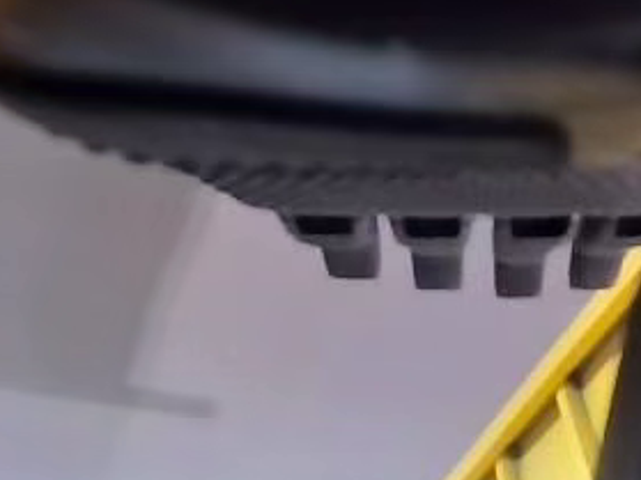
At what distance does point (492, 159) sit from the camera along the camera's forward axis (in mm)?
60

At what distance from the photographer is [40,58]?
57mm

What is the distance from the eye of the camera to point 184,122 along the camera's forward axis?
62 millimetres

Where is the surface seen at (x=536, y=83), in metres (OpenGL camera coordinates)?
(0.016, 0.011, -0.051)

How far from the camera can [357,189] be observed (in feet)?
0.241

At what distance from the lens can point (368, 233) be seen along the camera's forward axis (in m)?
0.135

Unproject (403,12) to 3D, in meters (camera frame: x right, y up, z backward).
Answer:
(0.006, 0.015, -0.049)

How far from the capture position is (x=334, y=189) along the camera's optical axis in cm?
7.5

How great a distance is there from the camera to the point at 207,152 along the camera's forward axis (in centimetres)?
6.7

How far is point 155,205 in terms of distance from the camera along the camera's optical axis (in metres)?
1.170

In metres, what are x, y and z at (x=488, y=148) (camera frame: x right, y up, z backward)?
(0.014, 0.008, -0.058)

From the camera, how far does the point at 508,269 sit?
152mm
